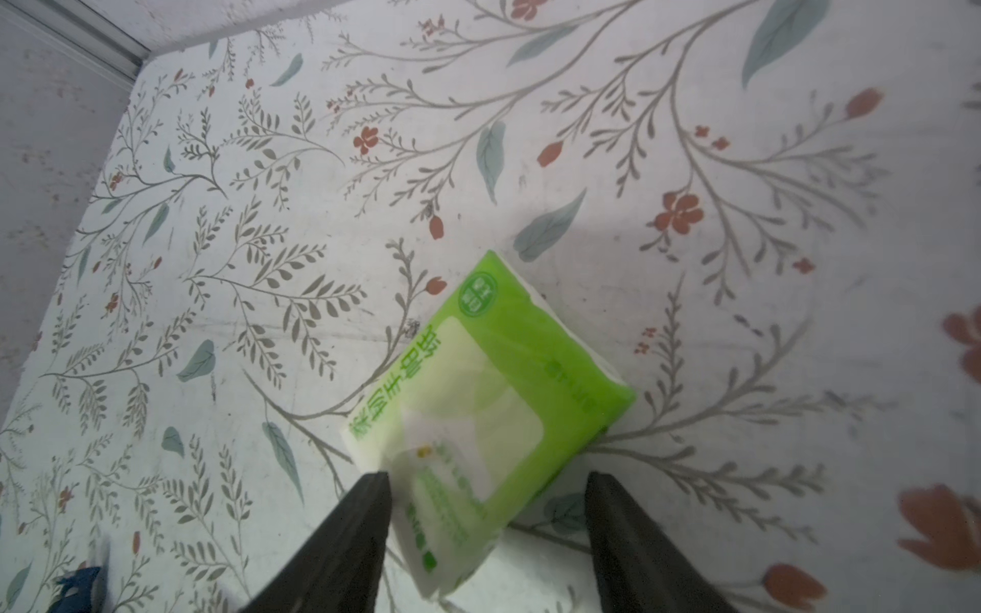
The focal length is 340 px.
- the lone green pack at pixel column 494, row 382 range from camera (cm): 8.7
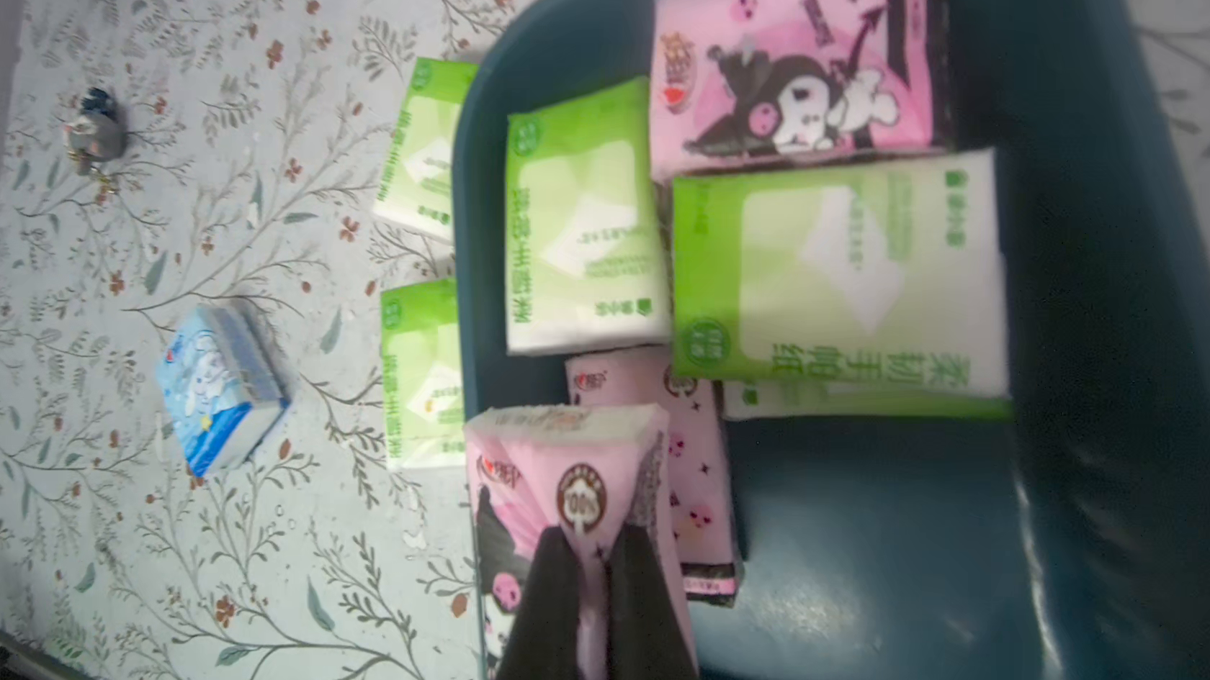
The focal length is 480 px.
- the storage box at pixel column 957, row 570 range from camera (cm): 14.4
